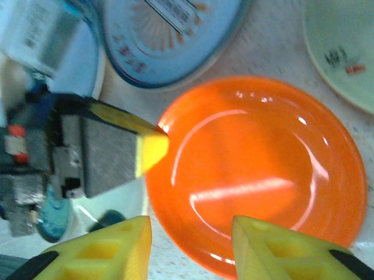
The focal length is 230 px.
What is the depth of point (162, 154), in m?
0.18
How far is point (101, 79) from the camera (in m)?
0.27
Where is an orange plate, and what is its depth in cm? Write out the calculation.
Pixel: (257, 176)
Edge pixels: (150, 202), (353, 141)
Apparent size = sqrt((353 - 150)**2 + (202 - 141)**2) = 212 px
Physical size ~ 14.6 cm
Distance from the camera = focal length * physical size / apparent size = 230 * 14.6 / 212 = 15.8 cm
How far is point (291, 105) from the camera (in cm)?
14.6
